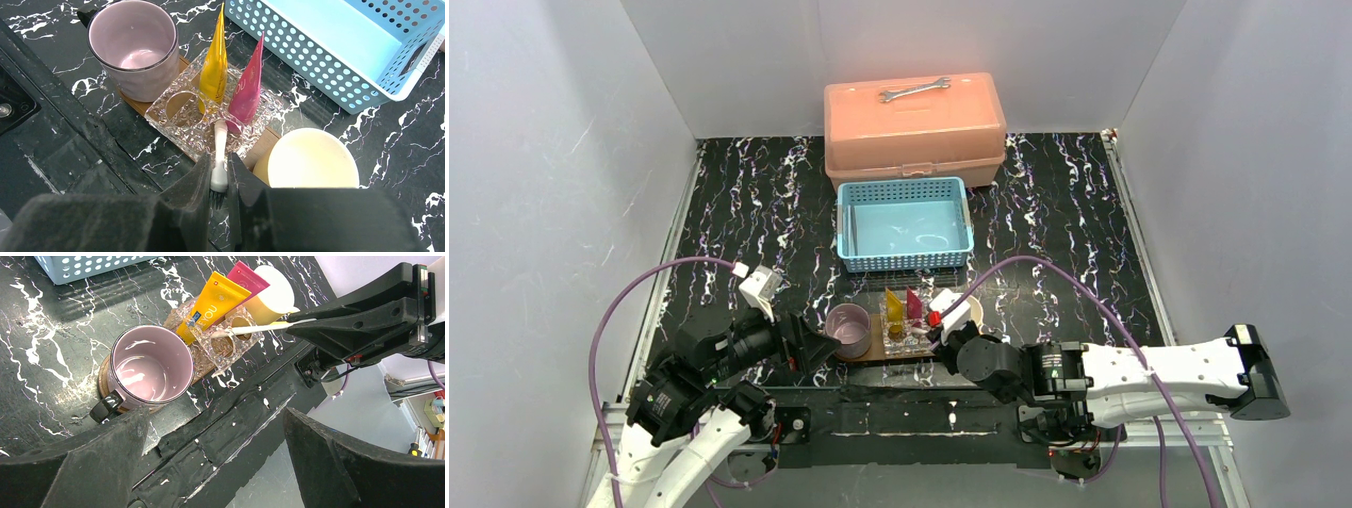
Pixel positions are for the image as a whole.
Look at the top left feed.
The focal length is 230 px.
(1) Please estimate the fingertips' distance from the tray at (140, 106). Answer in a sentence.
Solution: Measured from the fingertips, the tray at (140, 106) is 18.7 centimeters away.
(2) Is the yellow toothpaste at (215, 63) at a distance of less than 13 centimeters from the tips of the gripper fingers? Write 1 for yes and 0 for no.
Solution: 1
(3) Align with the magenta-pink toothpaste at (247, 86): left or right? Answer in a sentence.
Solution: The magenta-pink toothpaste at (247, 86) lies to the gripper's right.
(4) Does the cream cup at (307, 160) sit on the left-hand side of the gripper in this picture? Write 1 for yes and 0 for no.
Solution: 0
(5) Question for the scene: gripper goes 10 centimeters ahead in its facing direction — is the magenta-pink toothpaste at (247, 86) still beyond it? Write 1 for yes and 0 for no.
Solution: 0
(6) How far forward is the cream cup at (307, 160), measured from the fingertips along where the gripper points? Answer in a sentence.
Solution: Only counting the approach direction, the cream cup at (307, 160) is forward of the fingertip plane by 2.2 centimeters.
